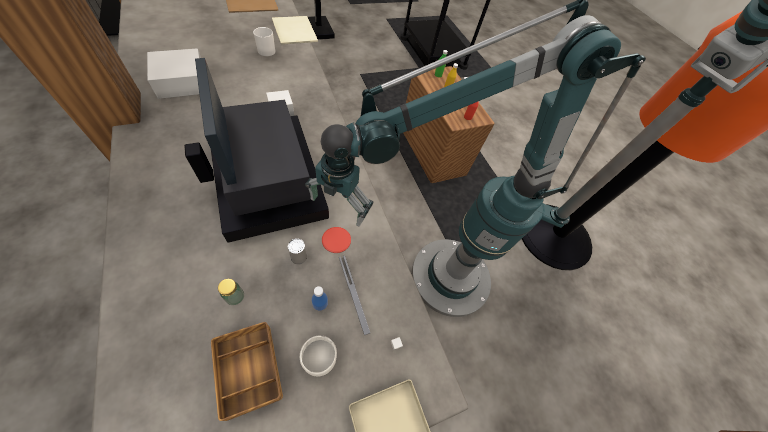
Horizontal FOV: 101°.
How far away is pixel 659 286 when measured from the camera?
8.015 ft

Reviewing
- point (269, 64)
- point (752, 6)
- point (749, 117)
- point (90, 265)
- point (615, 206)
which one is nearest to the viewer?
point (752, 6)

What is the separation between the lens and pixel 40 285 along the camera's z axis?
1.88 metres

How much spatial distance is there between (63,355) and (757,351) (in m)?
4.43

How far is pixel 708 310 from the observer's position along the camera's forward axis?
2386mm

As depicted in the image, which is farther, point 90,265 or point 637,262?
point 637,262

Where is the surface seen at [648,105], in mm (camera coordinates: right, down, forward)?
(1336, -558, 1602)

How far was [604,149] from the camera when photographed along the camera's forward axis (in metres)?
3.24

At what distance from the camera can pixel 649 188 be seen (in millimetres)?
3018

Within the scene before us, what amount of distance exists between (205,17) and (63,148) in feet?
5.26

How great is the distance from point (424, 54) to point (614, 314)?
314.8 centimetres

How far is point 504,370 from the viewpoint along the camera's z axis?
1.97 metres

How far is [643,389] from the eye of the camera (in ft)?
6.61

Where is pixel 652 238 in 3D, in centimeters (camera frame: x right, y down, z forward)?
(227.9, 19.1, 269.1)

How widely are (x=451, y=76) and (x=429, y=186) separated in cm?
85.3

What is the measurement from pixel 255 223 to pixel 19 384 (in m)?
1.70

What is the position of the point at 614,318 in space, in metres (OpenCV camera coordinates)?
(1.636, 0.727, 2.250)

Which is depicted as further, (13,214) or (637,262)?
(637,262)

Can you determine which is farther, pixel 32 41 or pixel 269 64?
pixel 269 64

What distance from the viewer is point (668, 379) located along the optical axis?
206.8cm

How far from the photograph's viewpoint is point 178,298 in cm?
103.6

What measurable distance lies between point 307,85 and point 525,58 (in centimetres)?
123.5

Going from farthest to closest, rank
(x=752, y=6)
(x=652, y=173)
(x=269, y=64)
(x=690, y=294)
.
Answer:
1. (x=652, y=173)
2. (x=690, y=294)
3. (x=269, y=64)
4. (x=752, y=6)
